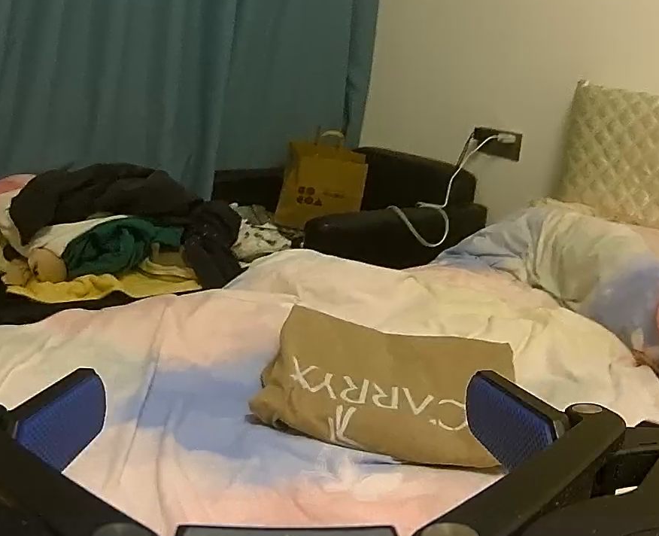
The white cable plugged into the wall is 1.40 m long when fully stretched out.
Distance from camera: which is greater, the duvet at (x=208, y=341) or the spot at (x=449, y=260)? The spot at (x=449, y=260)
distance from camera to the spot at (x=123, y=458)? 500mm
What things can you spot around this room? Bed with pastel bedding, brown fabric item, pile of clothes, paper bag, blue curtains, white cable, wall socket, padded headboard
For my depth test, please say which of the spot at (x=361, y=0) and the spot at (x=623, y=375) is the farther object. The spot at (x=361, y=0)
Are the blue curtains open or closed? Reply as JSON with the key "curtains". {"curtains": "closed"}
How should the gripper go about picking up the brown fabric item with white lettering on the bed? Pinch a raised fold of the fabric gently and lift slowly, so the bedding underneath isn't caught too.
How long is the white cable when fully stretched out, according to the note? 1.40 m
